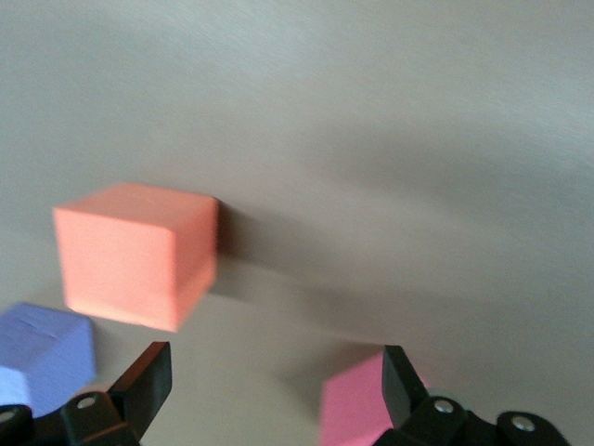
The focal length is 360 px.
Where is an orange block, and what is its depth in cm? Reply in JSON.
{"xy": [135, 251], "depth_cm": 17.6}
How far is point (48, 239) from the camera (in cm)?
25.5
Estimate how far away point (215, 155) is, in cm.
21.5
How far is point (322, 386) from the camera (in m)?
0.261
